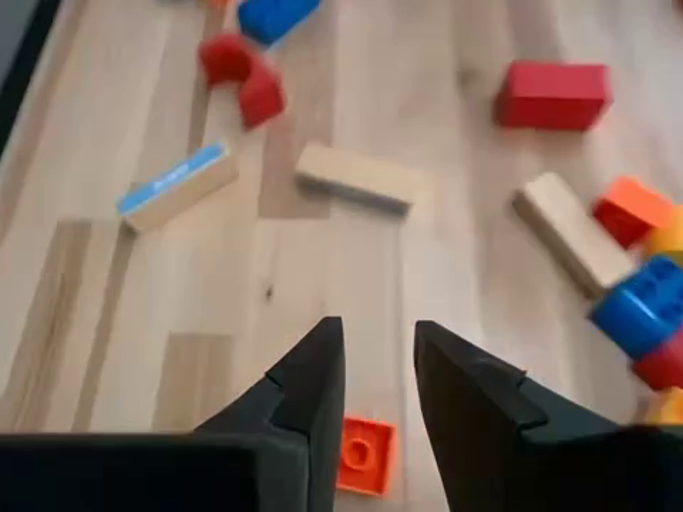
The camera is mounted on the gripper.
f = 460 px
Q: Please determine whether the orange block at (x=632, y=211) exceeds 5 inches in straight-line distance from the gripper's fingertips. (Y/N)
A: Y
Q: Tell me: right or left, which direction moves the gripper away from the blue block at (x=641, y=313)?
A: left
Q: To reach the blue block at (x=641, y=313), which vertical direction in the picture must the orange block at (x=632, y=211) travel?
A: down
